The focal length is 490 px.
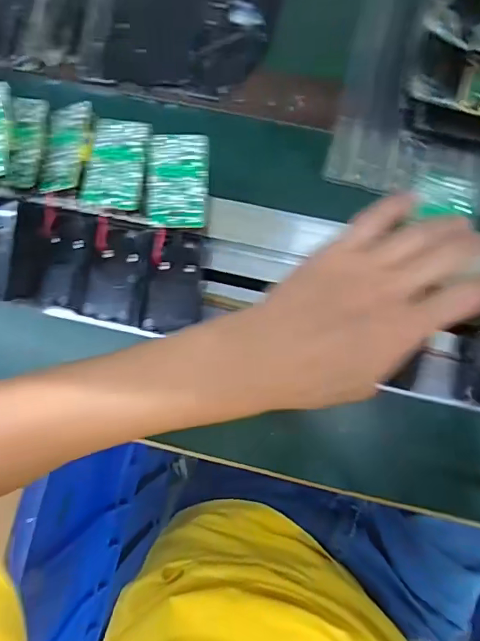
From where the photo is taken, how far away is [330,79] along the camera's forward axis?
1.377ft

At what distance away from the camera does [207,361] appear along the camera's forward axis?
0.949 ft

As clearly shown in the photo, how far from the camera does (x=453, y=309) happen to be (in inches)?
10.84

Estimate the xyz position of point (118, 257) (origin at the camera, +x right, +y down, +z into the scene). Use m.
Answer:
(-0.091, -0.047, 0.364)

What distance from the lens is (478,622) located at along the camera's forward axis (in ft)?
3.286

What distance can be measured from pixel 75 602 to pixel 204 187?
58.6cm

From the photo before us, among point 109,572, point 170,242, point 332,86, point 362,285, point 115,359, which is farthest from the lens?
point 109,572

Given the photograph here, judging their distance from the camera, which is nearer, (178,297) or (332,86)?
(178,297)

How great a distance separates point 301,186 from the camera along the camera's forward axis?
419 mm

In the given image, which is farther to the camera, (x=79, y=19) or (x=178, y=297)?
(x=79, y=19)

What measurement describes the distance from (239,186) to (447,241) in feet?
0.654

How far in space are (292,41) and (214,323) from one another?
0.291m

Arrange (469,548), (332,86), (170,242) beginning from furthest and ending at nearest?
(469,548), (332,86), (170,242)

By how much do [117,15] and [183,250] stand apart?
0.254m

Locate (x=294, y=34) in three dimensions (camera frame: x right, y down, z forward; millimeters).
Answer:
(48, -253, 430)

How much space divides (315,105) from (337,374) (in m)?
0.254

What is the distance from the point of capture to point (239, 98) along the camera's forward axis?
42.2 centimetres

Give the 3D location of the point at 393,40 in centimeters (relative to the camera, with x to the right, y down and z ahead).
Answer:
(13.3, -24.1, 41.8)

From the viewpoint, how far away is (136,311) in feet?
1.122

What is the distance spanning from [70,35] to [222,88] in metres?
0.149

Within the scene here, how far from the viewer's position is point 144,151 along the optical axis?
13.26 inches

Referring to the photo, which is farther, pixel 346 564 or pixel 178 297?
pixel 346 564

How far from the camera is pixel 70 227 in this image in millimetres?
365
